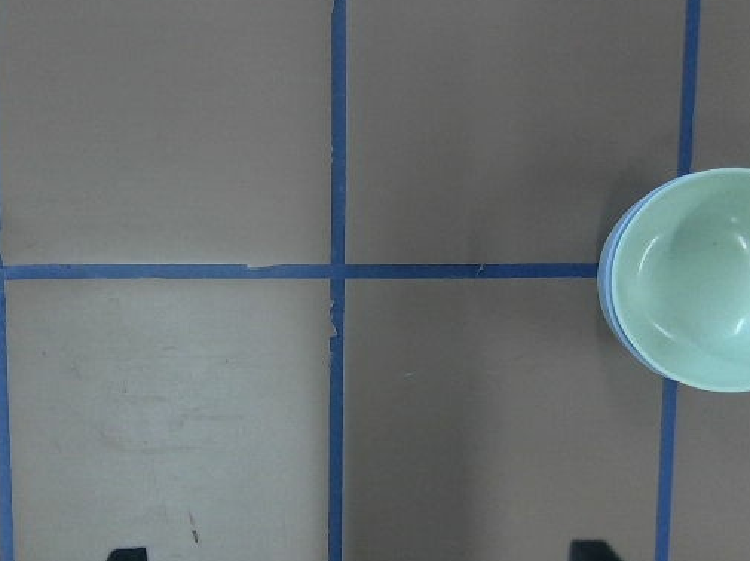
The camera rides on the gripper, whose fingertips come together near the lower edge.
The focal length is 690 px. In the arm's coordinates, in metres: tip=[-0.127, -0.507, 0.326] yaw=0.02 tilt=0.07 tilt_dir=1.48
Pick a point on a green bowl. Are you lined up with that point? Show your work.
Green bowl: pixel (698, 281)
Where the gripper would land: (319, 370)
Error right in the picture ≈ 0.263 m
Error up in the picture ≈ 0.059 m
Picture right, in the arm's axes = (cos(yaw), sin(yaw)) = (cos(0.02), sin(0.02)) = (1.000, 0.020)
Picture up, in the arm's axes = (-sin(yaw), cos(yaw)) = (-0.020, 1.000)
Move = error right · picture right + error up · picture up = 0.263 · (1.000, 0.020) + 0.059 · (-0.020, 1.000) = (0.262, 0.064) m
Target = tip + move = (-0.127, -0.507) + (0.262, 0.064) = (0.135, -0.443) m
Distance to move = √(0.262² + 0.064²) = 0.270 m
Lined up (within 0.02 m)? 0.270 ≥ 0.02, so no
